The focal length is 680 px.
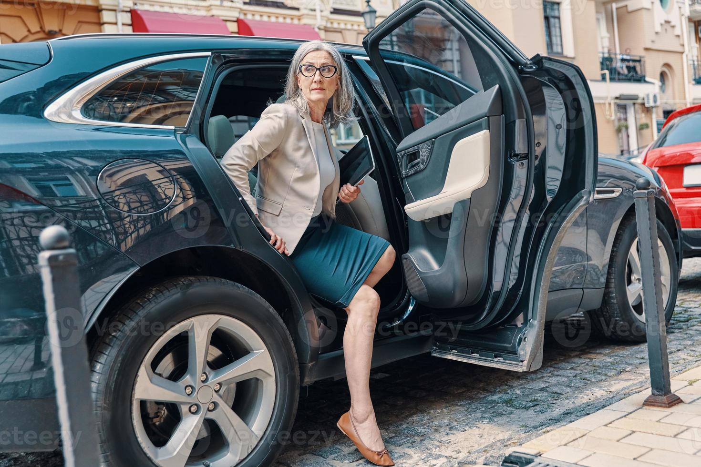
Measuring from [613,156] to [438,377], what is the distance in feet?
5.61

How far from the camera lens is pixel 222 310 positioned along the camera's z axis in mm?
2326

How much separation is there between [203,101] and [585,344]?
113 inches

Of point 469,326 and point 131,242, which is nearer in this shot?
point 131,242

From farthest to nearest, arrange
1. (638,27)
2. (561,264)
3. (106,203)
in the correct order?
(638,27) → (561,264) → (106,203)

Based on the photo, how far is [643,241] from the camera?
287cm

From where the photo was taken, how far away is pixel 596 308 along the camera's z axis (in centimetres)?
386

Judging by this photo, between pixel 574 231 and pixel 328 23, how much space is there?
46.4 ft

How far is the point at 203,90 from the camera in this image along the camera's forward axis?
2.60m

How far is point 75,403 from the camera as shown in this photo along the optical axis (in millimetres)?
1396

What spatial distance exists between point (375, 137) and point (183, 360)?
4.45ft

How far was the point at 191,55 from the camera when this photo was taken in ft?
8.59

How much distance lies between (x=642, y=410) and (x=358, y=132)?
1.84 metres

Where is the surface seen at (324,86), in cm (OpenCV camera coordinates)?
(-11, -61, 281)

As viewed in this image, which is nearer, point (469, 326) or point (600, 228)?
point (469, 326)

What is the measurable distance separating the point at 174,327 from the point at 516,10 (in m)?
21.5

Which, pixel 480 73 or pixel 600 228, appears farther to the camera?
pixel 600 228

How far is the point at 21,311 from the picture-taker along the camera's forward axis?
1.95 meters

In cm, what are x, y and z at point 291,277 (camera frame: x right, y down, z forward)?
(-22, 17, 257)

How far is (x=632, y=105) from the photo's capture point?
26312mm

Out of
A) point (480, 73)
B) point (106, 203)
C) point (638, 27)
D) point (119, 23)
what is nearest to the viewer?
point (106, 203)

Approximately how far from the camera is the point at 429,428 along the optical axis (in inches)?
115

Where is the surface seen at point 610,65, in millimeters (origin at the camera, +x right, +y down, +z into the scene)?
(9908, -6396, 25969)
